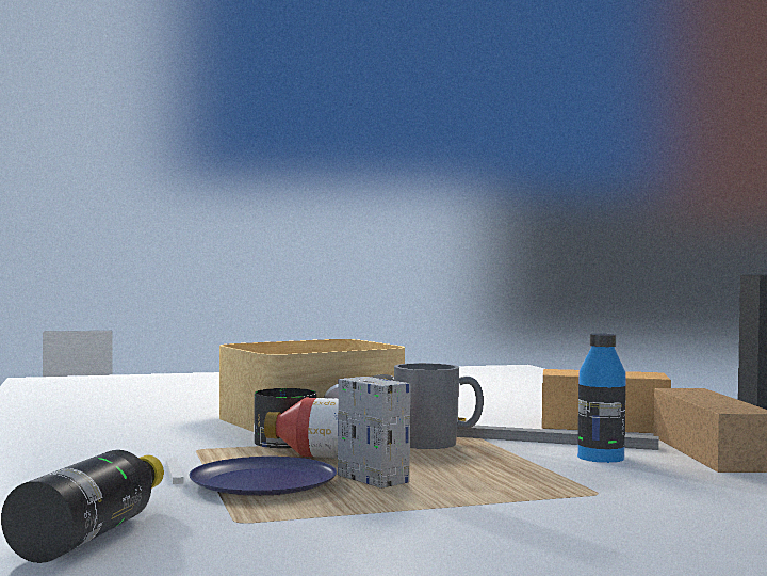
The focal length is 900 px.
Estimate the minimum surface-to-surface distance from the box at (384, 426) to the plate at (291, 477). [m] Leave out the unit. 0.007
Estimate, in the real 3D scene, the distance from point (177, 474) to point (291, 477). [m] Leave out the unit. 0.114
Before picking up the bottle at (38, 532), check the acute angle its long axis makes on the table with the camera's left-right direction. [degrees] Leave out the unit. 76
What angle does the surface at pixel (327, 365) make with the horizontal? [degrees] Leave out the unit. 90
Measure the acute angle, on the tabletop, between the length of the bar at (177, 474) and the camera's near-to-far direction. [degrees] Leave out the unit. 17
